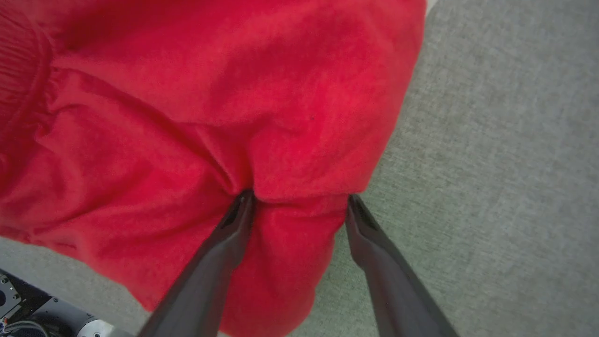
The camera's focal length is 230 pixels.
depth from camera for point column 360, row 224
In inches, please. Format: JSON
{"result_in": 3.3}
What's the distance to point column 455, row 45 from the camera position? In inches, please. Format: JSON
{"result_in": 3.9}
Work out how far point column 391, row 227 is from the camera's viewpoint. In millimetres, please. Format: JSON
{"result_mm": 106}
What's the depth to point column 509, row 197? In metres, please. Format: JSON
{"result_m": 0.104}
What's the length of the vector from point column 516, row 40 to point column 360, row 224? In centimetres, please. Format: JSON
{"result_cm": 11.3}
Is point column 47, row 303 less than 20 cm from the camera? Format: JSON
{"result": false}
